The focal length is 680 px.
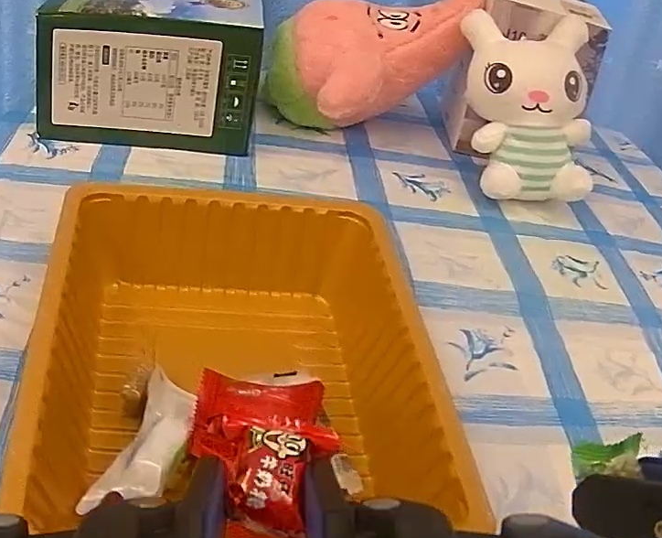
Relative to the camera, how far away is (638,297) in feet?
1.881

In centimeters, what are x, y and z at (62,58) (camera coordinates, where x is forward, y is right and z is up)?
(55.1, -23.3, 19.0)

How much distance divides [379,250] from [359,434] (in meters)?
0.119

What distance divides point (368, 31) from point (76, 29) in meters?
0.292

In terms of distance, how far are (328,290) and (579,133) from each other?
1.071 ft

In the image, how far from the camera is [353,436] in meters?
0.394

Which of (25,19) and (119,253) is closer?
(119,253)

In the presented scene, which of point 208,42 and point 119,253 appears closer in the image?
point 119,253

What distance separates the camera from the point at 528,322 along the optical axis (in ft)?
1.692

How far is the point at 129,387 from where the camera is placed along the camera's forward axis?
36.0 centimetres

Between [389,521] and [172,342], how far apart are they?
343mm

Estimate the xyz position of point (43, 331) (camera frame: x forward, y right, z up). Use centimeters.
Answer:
(32.1, -14.4, -3.1)

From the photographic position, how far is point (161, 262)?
1.492 ft

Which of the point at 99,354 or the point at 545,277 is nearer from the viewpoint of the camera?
the point at 99,354

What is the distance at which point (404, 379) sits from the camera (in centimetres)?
37.2

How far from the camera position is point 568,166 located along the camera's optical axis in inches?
25.10

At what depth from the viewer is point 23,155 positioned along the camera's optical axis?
0.564m

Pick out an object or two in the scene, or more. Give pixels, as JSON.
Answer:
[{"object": "crinkled red snack packet", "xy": [274, 484]}]
